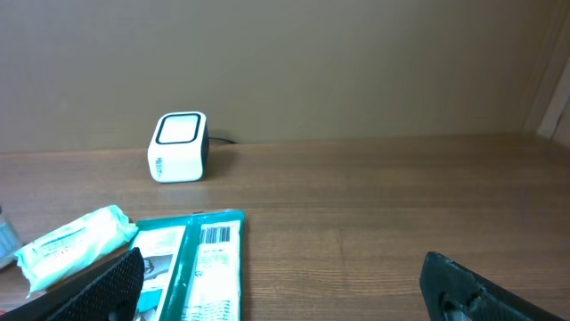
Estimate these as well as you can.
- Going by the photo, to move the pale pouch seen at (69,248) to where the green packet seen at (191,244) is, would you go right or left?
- Right.
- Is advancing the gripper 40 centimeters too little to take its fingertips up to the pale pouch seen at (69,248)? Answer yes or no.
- No.
